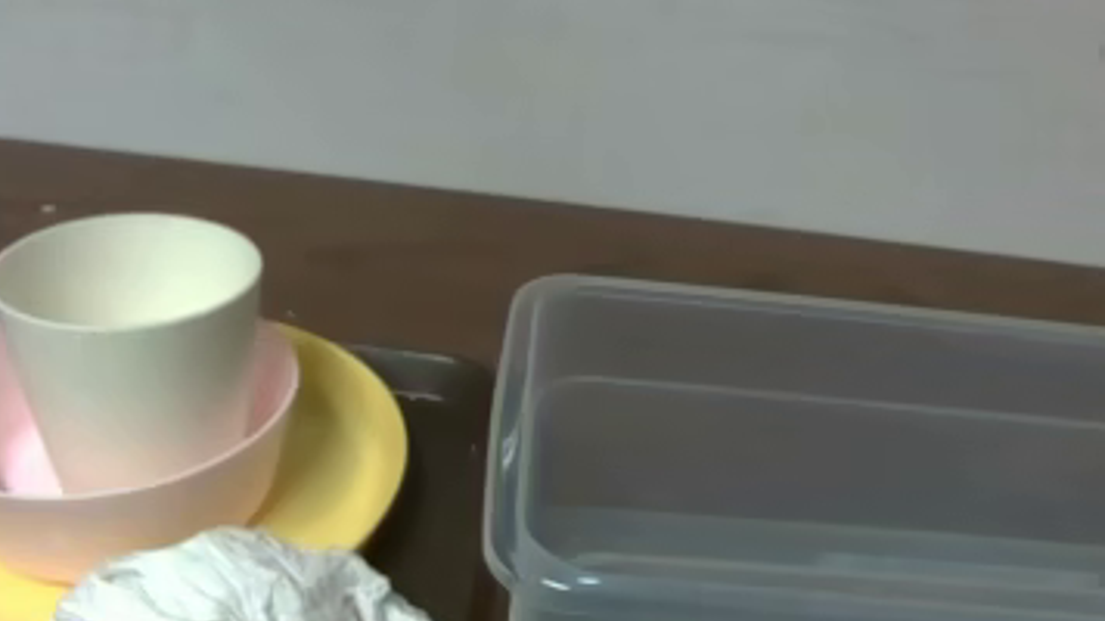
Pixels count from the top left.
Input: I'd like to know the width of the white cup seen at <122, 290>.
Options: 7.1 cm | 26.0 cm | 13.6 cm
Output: 7.1 cm
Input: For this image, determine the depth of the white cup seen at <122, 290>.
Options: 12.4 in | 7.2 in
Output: 12.4 in
